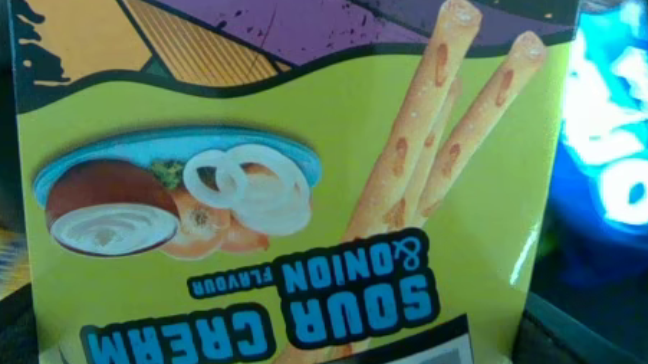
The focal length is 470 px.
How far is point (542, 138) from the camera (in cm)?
6.8
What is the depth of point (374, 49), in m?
0.064
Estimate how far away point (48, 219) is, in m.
0.066
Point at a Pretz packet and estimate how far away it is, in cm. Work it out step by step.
Position in the image: (293, 29)
Endpoints: (20, 123), (558, 128)
Apparent size = sqrt((558 - 20)^2 + (128 - 123)^2) = 538 px
Actual size: about 7.7 cm
Depth = focal length * actual size / apparent size = 470 * 7.7 / 538 = 6.7 cm
